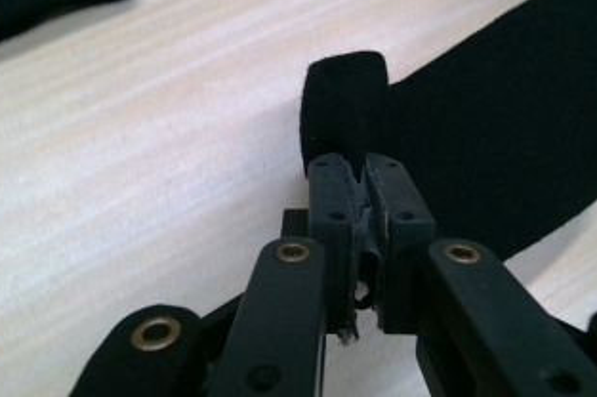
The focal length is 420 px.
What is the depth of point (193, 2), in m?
0.175
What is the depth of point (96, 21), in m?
0.164
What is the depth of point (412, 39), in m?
0.182
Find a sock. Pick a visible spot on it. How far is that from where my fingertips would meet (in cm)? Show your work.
Where the fingertips would meet: at (352, 195), depth ~ 11.4 cm
Sock: at (565, 104), depth ~ 17.0 cm
Forward = object depth - fingertip depth = 17.0 - 11.4 = 5.6 cm
Right of the fingertips ~ 9.3 cm
Down from the fingertips ~ -3.4 cm
Total distance = sqrt(forward**2 + right**2 + down**2) = sqrt(5.6**2 + 9.3**2 + (-3.4)**2) = 11.4 cm
